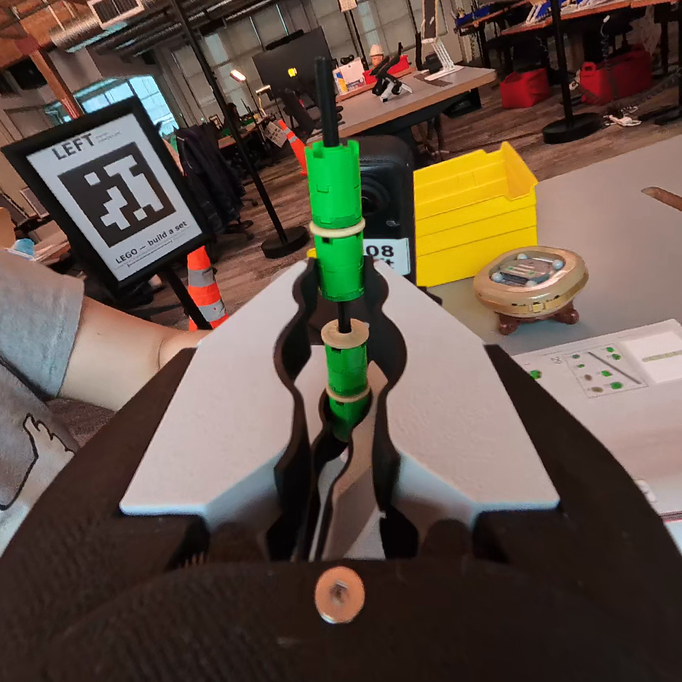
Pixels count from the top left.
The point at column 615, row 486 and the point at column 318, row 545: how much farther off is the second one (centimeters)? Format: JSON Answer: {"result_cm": 7.3}
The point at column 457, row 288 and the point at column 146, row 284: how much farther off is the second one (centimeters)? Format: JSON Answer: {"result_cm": 281.0}
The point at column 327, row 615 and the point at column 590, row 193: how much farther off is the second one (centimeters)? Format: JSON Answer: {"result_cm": 54.2}
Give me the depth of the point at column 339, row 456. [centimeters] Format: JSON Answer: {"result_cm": 17.5}
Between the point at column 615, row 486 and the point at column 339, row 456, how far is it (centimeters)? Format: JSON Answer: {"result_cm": 11.7}
